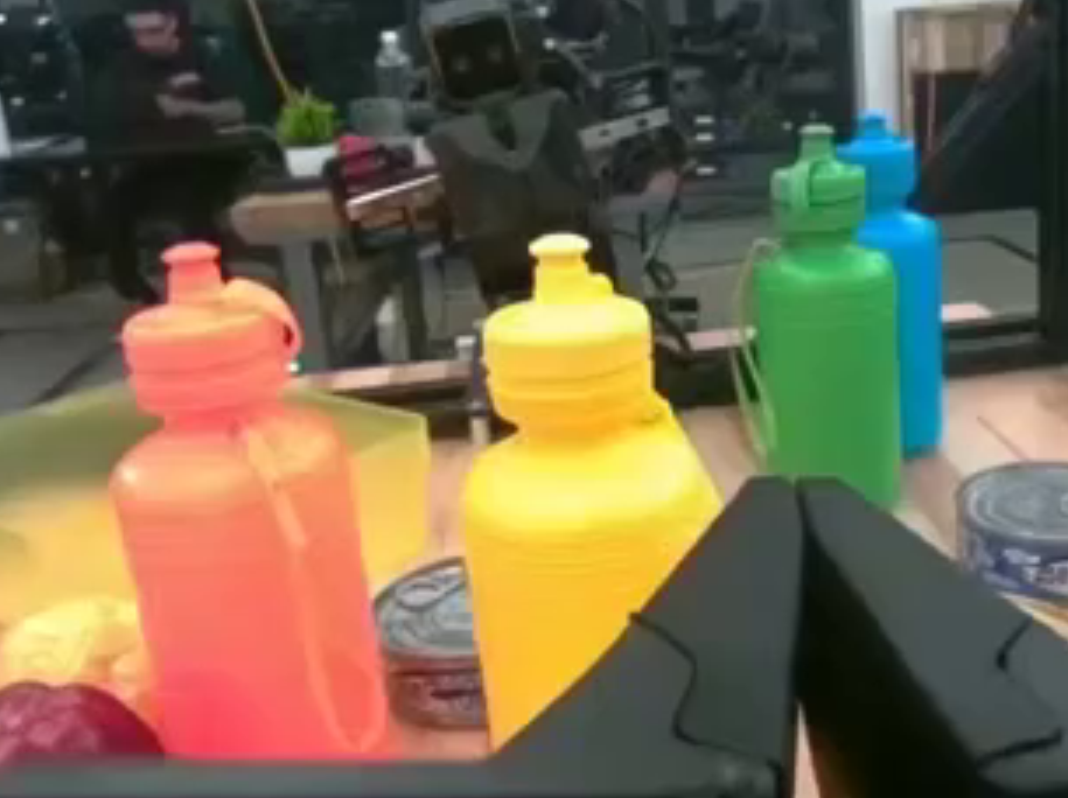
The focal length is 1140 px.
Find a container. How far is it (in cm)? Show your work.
Pixel: (593, 498)
Edges: (465, 499), (701, 468)
Size in the image = √((701 - 465)² + (499 - 468)²) = 238 px
Real size ≈ 6.8 cm
Depth = focal length × real size / size in the image = 1140 × 6.8 / 238 = 32.6 cm
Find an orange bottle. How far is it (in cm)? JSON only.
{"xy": [232, 488], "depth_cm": 34.5}
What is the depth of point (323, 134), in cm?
214.6
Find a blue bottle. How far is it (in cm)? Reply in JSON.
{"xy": [887, 232], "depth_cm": 59.4}
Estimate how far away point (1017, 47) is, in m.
0.762
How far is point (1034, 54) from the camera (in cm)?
75.5
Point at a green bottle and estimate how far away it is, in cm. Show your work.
Pixel: (824, 316)
Edges: (754, 318), (894, 318)
Size in the image = 894 - 754 = 140 px
Real size ≈ 6.7 cm
Depth = focal length × real size / size in the image = 1140 × 6.7 / 140 = 54.6 cm
